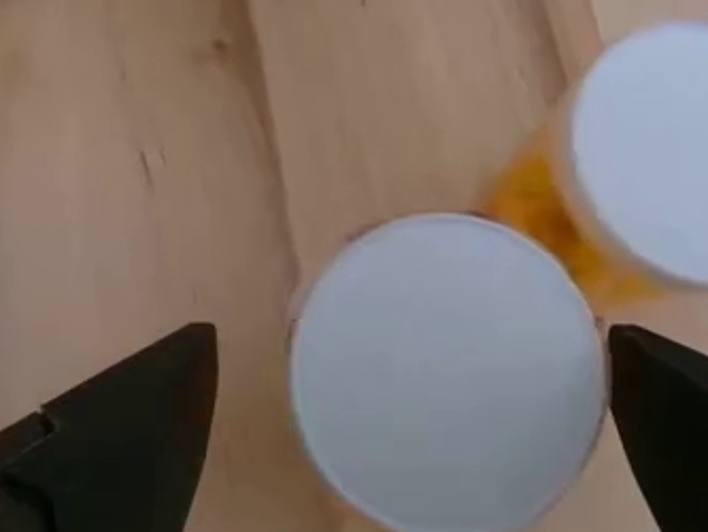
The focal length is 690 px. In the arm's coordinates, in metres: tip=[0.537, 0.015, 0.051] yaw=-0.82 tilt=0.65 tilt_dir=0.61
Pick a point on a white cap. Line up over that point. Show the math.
White cap: pixel (449, 379)
Spot straight below the gripper: (425, 349)
Error right in the image ≈ 0.000 m
Error up in the image ≈ -0.006 m
Image right, in the arm's axes = (cos(yaw), sin(yaw)) = (cos(-0.82), sin(-0.82)) = (0.682, -0.731)
Image up, in the arm's axes = (-sin(yaw), cos(yaw)) = (0.731, 0.682)
Move = error right × image right + error up × image up = 0.000 × (0.682, -0.731) + (-0.006) × (0.731, 0.682) = (-0.004, -0.004) m
Goal = tip + move = (0.537, 0.015) + (-0.004, -0.004) = (0.533, 0.011) m
Distance to move = √((-0.004)² + (-0.004)²) = 0.006 m
Lined up to begin with (within 0.02 m)? 0.006 < 0.02, so yes
